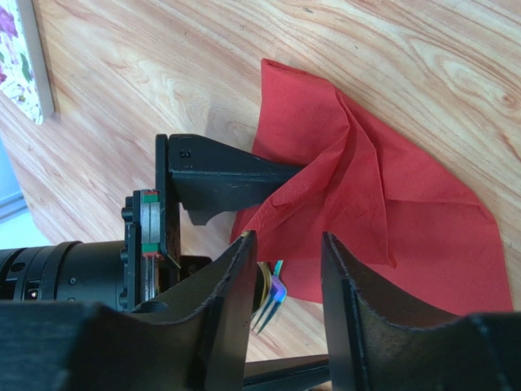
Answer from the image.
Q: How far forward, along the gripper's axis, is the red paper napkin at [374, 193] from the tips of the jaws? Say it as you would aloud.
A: three centimetres
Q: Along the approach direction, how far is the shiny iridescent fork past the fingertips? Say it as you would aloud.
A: four centimetres
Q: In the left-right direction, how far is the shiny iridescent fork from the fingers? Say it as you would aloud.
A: left one centimetre
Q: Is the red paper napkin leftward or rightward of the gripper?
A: right
